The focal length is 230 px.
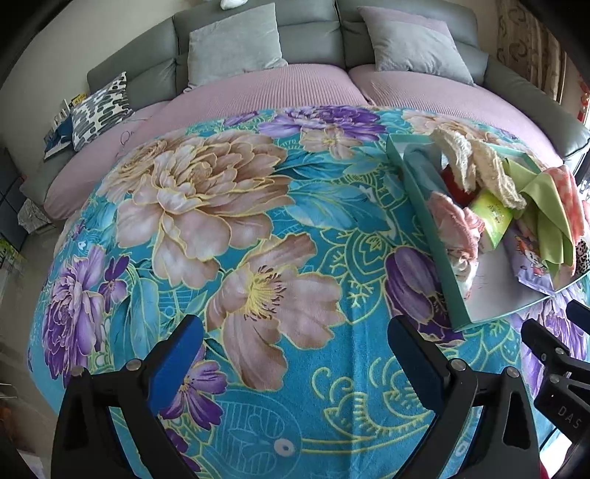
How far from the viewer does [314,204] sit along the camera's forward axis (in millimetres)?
223

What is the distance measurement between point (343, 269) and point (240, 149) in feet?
0.774

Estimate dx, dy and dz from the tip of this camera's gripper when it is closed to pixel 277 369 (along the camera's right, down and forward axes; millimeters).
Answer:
(-11, 47, 16)

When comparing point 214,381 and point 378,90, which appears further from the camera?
point 378,90

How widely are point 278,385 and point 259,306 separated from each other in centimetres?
6.5

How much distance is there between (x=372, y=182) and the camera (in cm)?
23.2

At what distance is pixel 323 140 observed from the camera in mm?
287

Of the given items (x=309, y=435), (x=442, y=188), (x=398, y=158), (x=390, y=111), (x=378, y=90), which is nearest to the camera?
(x=309, y=435)

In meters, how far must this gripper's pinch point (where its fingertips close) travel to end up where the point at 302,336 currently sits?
0.039

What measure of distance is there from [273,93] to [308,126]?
0.230 meters

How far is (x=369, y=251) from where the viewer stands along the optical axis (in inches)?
7.49

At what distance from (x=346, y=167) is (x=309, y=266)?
0.452 feet

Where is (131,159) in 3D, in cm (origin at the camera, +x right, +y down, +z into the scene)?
(-35.0, -20.2, 36.3)

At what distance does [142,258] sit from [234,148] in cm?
20.4

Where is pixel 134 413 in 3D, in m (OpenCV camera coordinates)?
(-0.046, 0.046, 0.040)

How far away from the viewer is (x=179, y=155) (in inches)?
12.62

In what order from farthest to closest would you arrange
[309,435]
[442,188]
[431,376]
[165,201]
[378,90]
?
[378,90], [165,201], [442,188], [309,435], [431,376]

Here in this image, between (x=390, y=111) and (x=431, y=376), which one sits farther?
(x=390, y=111)

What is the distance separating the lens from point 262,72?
1.866 feet

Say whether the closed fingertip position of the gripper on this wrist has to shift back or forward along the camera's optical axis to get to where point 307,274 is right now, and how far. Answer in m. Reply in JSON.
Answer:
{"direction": "forward", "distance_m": 0.056}

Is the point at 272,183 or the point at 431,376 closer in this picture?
the point at 431,376

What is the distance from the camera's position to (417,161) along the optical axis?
189mm

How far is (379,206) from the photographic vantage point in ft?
0.698

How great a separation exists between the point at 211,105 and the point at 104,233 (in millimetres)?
413

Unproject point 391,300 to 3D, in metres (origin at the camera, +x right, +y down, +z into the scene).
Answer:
(0.077, 0.037, 0.165)

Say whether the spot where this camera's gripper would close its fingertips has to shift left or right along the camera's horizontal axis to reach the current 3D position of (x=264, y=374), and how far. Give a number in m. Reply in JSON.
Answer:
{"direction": "left", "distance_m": 0.021}

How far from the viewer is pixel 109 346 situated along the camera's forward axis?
0.163m
